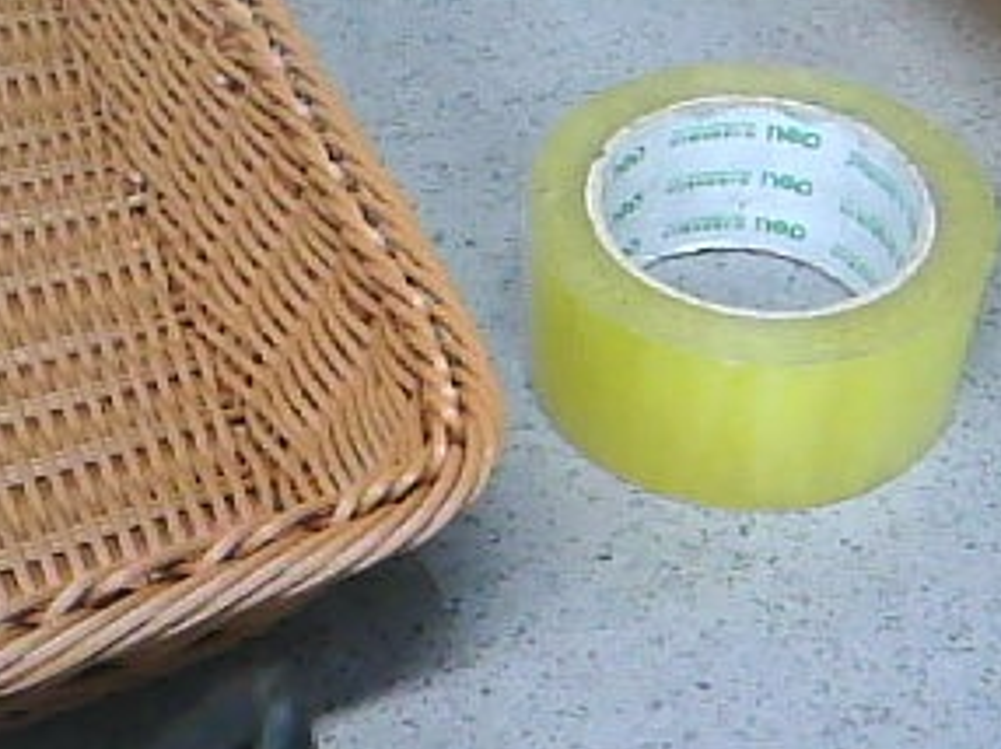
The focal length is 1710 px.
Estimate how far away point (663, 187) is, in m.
0.436
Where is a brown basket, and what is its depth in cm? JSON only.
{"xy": [36, 341], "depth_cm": 39.8}
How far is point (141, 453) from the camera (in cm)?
37.7
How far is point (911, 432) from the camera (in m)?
0.398
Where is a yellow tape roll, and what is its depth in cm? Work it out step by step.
Pixel: (719, 404)
Edges: (533, 287), (985, 287)
Size in the image = 985 − 533 = 452 px
Real size ≈ 10.1 cm
Distance = focal length × real size ÷ size in the image = 1710 × 10.1 ÷ 452 = 38.2 cm
